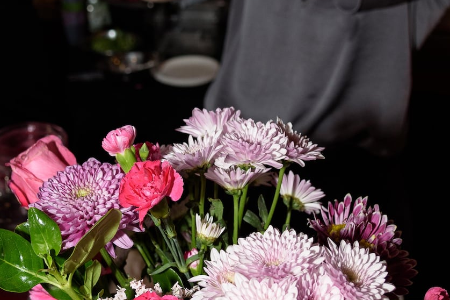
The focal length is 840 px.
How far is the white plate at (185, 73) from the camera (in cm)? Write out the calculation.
Edge pixels: (153, 70), (218, 70)
Real size ≈ 17.1 cm
Apparent size = 218 - 153 = 65 px
Distance from the camera = focal length × real size / apparent size = 840 × 17.1 / 65 = 221.0 cm
